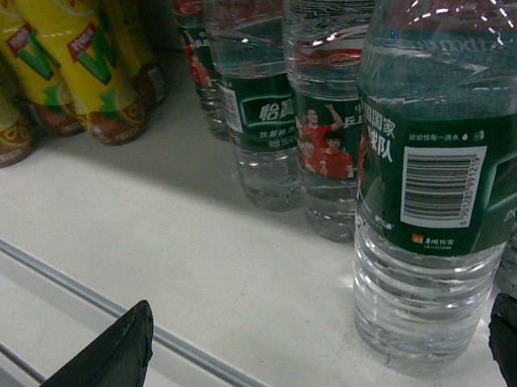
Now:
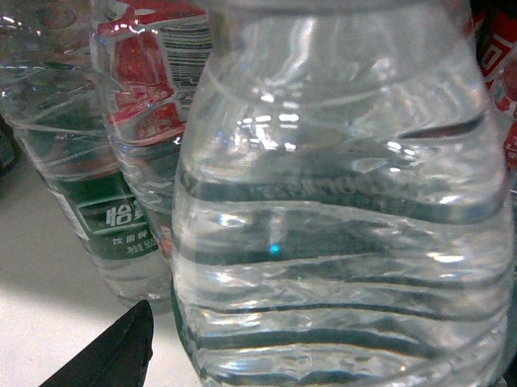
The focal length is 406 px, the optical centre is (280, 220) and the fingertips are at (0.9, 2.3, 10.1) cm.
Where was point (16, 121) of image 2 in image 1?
[221, 30]
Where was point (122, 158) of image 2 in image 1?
[290, 56]
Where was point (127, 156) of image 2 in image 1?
[296, 52]
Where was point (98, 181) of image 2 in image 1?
[261, 81]
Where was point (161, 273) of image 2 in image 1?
[288, 169]
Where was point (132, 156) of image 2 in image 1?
[300, 52]
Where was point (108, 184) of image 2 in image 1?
[268, 85]
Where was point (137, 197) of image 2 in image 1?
[293, 87]
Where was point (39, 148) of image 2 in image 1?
[226, 53]
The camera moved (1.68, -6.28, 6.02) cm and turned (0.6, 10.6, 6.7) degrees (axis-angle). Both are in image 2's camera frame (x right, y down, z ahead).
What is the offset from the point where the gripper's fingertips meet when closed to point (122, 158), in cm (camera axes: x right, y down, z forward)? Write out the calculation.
In image 1: (290, 56)
Lens distortion: small
Corrected for the turn = (290, 56) rotated by (-0.6, -10.6, -6.7) degrees = (195, 63)
Parallax in y = 63 - 158 = -95 px
Pixels from centre = 63 - 220 = -157 px
Depth = (focal length · move down - pixels from centre · move ahead) / parallax = (406 · (-6.28) - (-157) · 6.02) / (-95) = (-2549.68 - (-945.14)) / (-95) = -1604.54 / (-95) = 16.9 cm
Right of the camera = (x - centre x) · depth / focal length = (122 - 280) · 16.9 / 406 = -6.6 cm
Down from the camera = (y - centre y) · depth / focal length = (158 - 220) · 16.9 / 406 = -2.6 cm
From the fingertips = (right, down, depth) - fingertips = (-6.6, -2.6, 16.9) - (0.9, 2.3, 10.1) = (-7.5, -4.9, 6.8) cm
Between the fingers? no
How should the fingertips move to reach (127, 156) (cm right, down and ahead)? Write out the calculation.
In image 1: (296, 52)
Lens distortion: small
Corrected for the turn = (296, 52) rotated by (-0.6, -10.6, -6.7) degrees = (201, 58)
Parallax in y = 58 - 156 = -98 px
Pixels from centre = 58 - 220 = -162 px
Depth = (focal length · move down - pixels from centre · move ahead) / parallax = (406 · (-6.28) - (-162) · 6.02) / (-98) = (-2549.68 - (-975.24)) / (-98) = -1574.44 / (-98) = 16.1 cm
Right of the camera = (x - centre x) · depth / focal length = (127 - 280) · 16.1 / 406 = -6.1 cm
Down from the camera = (y - centre y) · depth / focal length = (156 - 220) · 16.1 / 406 = -2.5 cm
From the fingertips = (right, down, depth) - fingertips = (-6.1, -2.5, 16.1) - (0.9, 2.3, 10.1) = (-7.0, -4.8, 6.0) cm
Between the fingers? no
